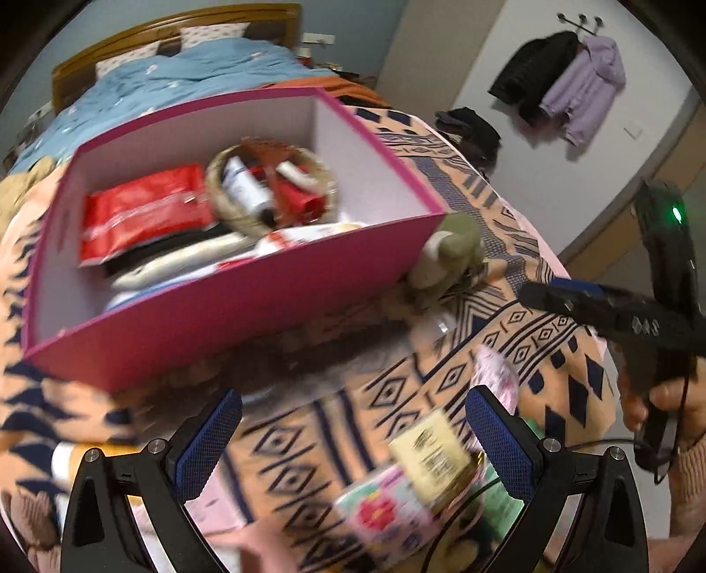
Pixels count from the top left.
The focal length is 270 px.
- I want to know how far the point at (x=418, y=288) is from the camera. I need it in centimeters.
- 26.7 cm.
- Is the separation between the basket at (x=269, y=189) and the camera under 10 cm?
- No.
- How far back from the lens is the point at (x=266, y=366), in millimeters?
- 208 mm.
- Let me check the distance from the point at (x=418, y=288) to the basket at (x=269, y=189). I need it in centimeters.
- 18.3 cm.
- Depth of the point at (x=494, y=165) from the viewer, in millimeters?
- 1336 mm.
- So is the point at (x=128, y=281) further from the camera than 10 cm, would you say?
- Yes.
